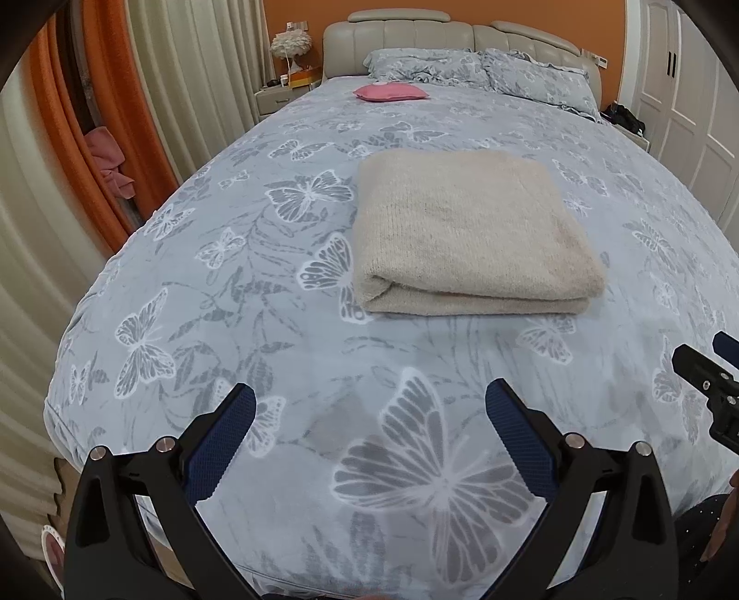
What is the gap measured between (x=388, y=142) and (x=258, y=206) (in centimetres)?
28.4

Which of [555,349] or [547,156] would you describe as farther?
[547,156]

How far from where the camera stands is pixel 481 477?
153 millimetres

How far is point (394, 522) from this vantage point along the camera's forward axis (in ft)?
0.457

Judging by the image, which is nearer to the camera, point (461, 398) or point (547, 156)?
point (461, 398)

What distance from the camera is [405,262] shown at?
0.657 ft

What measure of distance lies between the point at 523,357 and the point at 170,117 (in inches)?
57.42

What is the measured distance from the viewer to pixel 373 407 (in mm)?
192

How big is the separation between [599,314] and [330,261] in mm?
289

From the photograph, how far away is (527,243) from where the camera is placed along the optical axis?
212 mm

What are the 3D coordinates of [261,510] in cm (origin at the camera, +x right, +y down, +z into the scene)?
(-7.3, 14.3, 14.3)

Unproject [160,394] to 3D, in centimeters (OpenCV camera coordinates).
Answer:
(-19.0, 8.5, 19.7)

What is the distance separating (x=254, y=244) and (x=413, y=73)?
4.205 feet

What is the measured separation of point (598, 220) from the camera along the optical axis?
0.318 meters

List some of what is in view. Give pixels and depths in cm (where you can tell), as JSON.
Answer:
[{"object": "headboard", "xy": [453, 42]}, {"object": "bed", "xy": [276, 323], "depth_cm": 23.9}]

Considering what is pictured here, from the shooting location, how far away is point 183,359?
0.219 m

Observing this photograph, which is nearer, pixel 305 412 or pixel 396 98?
pixel 305 412

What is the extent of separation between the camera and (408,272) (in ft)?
0.659
